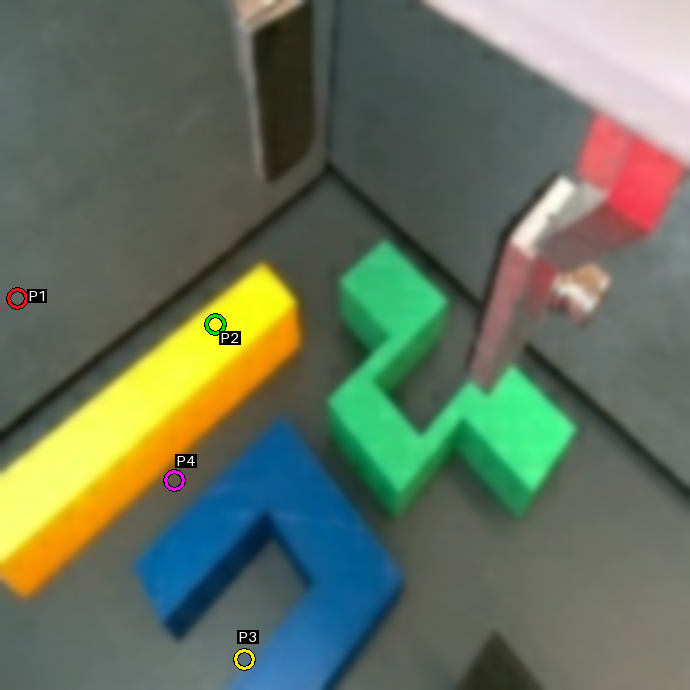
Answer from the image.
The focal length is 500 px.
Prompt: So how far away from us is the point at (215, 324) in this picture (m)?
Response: 0.319 m

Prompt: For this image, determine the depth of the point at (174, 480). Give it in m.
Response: 0.310 m

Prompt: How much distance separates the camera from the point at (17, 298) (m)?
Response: 0.319 m

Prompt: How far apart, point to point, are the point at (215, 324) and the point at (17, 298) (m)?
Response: 0.129 m

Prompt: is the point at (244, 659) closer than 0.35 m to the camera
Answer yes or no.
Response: yes

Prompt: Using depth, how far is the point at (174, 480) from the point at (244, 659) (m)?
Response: 0.093 m

